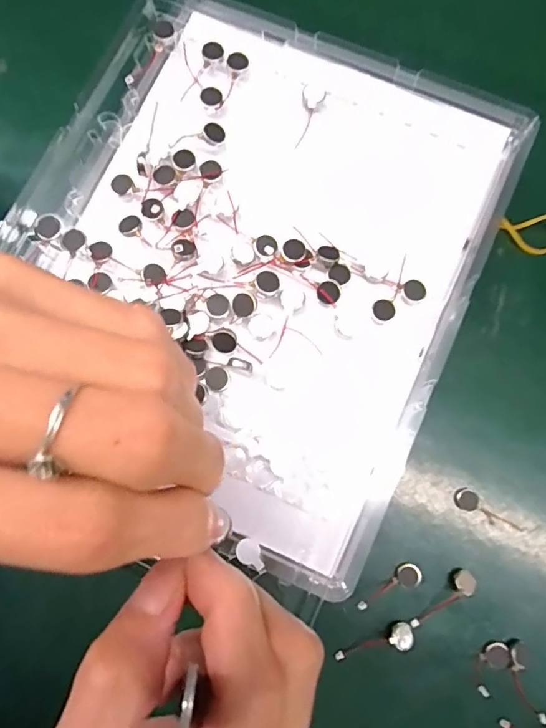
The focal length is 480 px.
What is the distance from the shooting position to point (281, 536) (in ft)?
0.596

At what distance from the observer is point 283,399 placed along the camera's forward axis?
190mm

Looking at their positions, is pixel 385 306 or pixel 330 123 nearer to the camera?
pixel 385 306

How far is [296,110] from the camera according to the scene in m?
0.223

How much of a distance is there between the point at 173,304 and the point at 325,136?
0.109m

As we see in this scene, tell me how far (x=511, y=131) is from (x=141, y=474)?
0.215 metres

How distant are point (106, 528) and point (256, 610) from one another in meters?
0.046

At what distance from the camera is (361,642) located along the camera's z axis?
0.680 ft

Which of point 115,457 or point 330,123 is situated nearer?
point 115,457

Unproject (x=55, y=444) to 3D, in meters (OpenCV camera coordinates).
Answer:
(-0.035, 0.013, 0.078)

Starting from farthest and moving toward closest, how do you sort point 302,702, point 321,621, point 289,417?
1. point 321,621
2. point 289,417
3. point 302,702

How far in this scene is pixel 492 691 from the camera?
203mm

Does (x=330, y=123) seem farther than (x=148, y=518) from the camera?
Yes

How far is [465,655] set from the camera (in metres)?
0.206

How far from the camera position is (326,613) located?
21.1 cm

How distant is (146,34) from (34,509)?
0.214m

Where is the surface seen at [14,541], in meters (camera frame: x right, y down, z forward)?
(-0.042, 0.029, 0.078)

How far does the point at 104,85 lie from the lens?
0.203 m

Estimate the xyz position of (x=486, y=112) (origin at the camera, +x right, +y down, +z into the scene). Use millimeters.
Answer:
(93, -110, 210)

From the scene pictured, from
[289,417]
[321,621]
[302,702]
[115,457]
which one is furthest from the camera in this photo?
[321,621]

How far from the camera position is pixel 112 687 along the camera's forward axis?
0.095 metres

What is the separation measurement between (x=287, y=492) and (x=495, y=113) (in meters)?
0.184

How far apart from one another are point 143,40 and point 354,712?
303mm
